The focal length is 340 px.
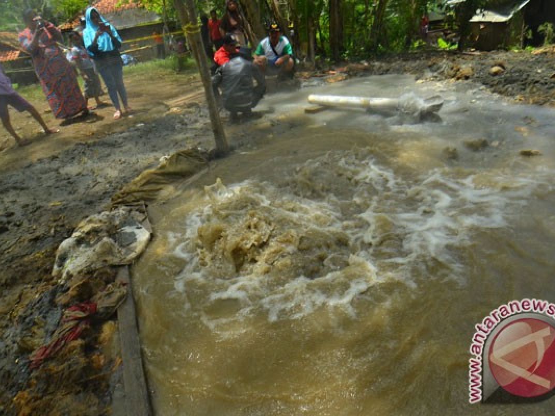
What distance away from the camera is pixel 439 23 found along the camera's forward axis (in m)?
18.1

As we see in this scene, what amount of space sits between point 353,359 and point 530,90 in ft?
19.9

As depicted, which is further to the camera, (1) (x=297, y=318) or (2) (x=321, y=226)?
(2) (x=321, y=226)

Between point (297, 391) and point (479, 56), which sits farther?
point (479, 56)

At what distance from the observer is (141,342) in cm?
252

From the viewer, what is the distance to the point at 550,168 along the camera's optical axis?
12.3 ft

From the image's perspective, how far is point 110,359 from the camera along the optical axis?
2370 mm

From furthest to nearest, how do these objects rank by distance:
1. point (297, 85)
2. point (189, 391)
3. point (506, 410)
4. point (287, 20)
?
point (287, 20), point (297, 85), point (189, 391), point (506, 410)

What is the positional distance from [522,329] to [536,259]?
54.1 inches

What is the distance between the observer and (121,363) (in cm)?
230

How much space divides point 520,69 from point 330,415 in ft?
24.3

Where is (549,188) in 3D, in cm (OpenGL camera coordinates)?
(274, 20, -345)

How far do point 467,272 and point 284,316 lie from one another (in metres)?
1.45

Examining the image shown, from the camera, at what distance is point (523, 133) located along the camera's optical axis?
15.2ft

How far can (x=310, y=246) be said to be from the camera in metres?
3.11

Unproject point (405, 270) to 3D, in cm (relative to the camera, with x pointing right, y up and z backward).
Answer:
(104, -51, -275)

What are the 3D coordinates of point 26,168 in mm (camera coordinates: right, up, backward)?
(-4054, 643, -5513)

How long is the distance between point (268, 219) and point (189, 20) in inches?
106

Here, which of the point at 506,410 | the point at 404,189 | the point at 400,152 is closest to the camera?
the point at 506,410

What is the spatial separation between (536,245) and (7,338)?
4225 millimetres

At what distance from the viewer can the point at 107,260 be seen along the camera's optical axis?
10.5ft

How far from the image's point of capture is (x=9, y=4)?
94.9ft

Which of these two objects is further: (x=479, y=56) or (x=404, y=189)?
(x=479, y=56)
